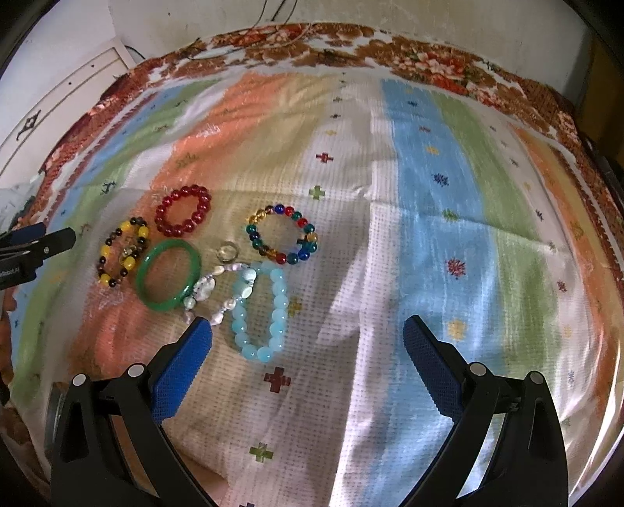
depth from camera for pixel x=293, y=162
(Unit: cm) Round it.
26 centimetres

Report the depth value at pixel x=356, y=459. (Unit: cm) Round it.
12 centimetres

Estimate the distance from the camera to pixel x=480, y=397. (Unit: cm) Round it.
5 centimetres

I'd like the distance from the camera to pixel x=361, y=71. (Unit: cm) Round it.
43 centimetres

How far do you reckon pixel x=469, y=88 is from pixel x=293, y=162? (Unit: cm) Round it.
61 centimetres

Camera-to-pixel x=342, y=109 range? (Unit: cm) Round it.
33 centimetres

From pixel x=480, y=397, how far is pixel x=388, y=363? (Unit: cm) Round it.
11 centimetres

